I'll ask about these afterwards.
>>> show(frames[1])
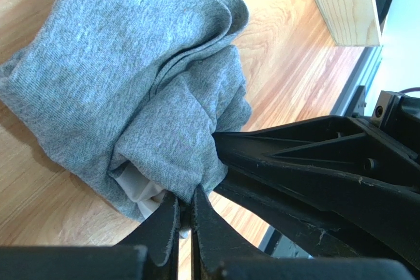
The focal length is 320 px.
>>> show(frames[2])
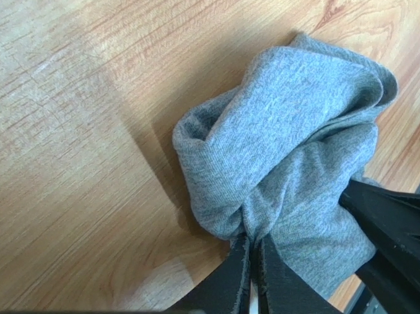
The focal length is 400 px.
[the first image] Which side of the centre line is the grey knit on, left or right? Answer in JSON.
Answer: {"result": "left"}
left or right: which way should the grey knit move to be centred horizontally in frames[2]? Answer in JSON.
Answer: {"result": "left"}
